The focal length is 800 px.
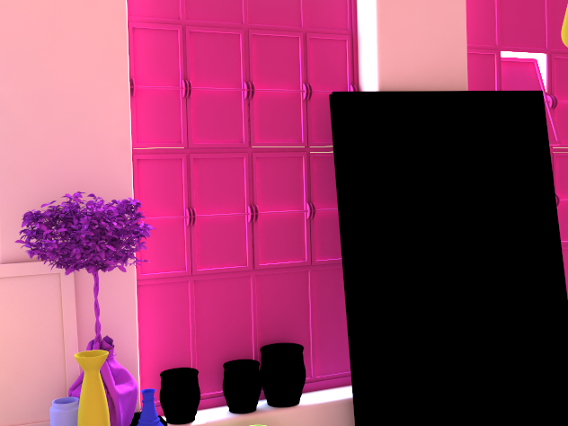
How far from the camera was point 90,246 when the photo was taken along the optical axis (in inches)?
114

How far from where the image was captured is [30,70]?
3.25 meters

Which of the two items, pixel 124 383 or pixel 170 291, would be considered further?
pixel 170 291

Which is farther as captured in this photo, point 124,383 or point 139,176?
point 139,176

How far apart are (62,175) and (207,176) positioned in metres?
0.72

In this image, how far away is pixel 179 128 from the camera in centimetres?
373

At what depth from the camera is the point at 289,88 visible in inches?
156

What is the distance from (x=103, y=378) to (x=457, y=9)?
2528mm

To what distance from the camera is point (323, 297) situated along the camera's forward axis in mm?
4066

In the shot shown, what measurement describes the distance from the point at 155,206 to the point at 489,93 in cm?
176

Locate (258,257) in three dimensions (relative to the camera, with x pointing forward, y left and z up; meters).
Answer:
(3.90, 0.12, -0.22)

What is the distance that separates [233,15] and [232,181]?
80cm

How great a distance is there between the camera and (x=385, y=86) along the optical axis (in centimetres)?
392

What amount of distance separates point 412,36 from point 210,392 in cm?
202

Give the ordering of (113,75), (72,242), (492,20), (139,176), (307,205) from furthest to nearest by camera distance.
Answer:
(492,20)
(307,205)
(139,176)
(113,75)
(72,242)

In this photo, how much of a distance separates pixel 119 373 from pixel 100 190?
0.77 metres

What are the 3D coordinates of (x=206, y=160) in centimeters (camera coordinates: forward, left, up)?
(379, 37, 25)

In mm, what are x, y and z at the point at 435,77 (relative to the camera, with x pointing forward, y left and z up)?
(4044, -777, 695)

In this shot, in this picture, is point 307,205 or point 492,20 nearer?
point 307,205

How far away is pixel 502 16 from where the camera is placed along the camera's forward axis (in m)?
4.48

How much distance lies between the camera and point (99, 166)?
3.38 m

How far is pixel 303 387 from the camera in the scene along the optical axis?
3.83 meters

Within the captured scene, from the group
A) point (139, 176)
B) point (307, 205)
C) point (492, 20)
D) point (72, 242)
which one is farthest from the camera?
point (492, 20)
